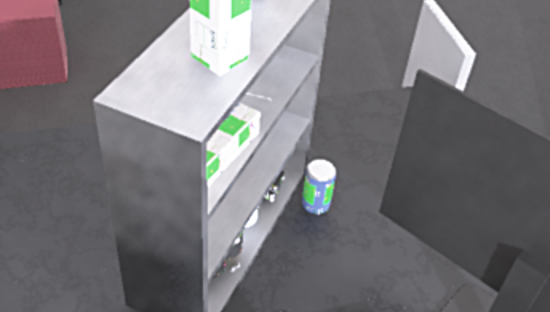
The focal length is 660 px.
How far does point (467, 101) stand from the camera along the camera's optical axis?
43.91 inches

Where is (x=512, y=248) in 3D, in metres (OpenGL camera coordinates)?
(0.419, -0.163, -1.219)

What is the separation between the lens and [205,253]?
1.130 meters

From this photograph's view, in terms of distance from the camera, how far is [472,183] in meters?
1.201

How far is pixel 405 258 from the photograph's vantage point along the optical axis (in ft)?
4.973

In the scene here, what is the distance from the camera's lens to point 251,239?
4.918ft

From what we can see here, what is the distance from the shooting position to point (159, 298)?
1290mm

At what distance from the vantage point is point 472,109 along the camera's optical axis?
3.665 ft

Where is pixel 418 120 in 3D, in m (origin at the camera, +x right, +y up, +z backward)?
(0.255, 0.065, -1.211)

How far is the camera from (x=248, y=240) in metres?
1.495

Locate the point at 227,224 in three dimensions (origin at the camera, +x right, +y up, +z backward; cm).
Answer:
(-9.4, -13.3, -129.2)

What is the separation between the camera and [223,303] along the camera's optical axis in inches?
54.26
